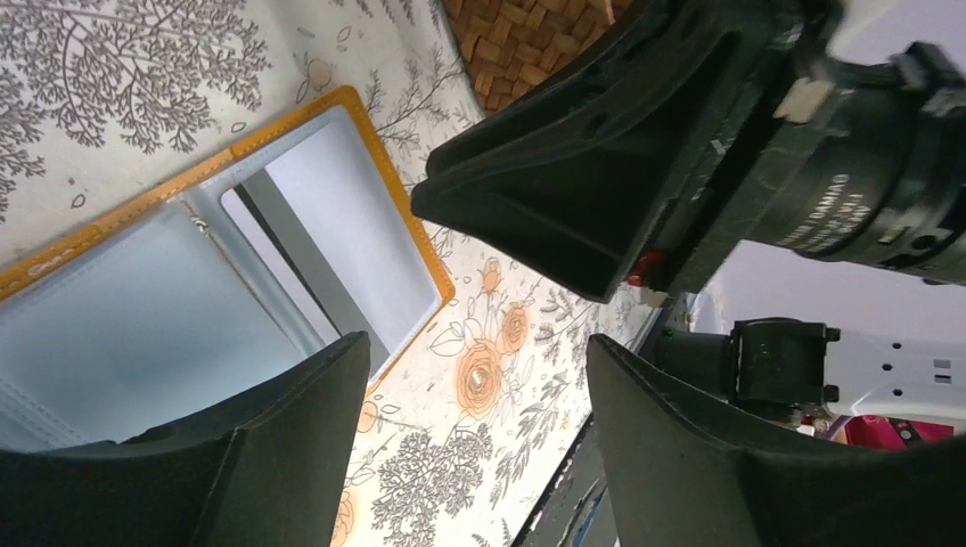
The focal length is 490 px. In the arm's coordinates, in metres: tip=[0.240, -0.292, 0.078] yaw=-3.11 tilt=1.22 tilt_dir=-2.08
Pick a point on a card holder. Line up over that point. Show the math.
Card holder: pixel (267, 256)
Going straight down, the gripper lands at: (336, 333)
Error right in the picture: about -0.034 m
Error up in the picture: about 0.026 m
Picture right, in the arm's axes = (cos(yaw), sin(yaw)) = (cos(-3.11), sin(-3.11)) = (-1.000, -0.032)
Picture up, in the arm's axes = (-sin(yaw), cos(yaw)) = (0.032, -1.000)
Move = error right * picture right + error up * picture up = -0.034 * (-1.000, -0.032) + 0.026 * (0.032, -1.000) = (0.035, -0.025) m
Goal = tip + move = (0.240, -0.292) + (0.035, -0.025) = (0.275, -0.317) m
Length of the move = sqrt(0.035^2 + (-0.025)^2) = 0.043 m
Lined up already (within 0.02 m)? 0.043 >= 0.02, so no
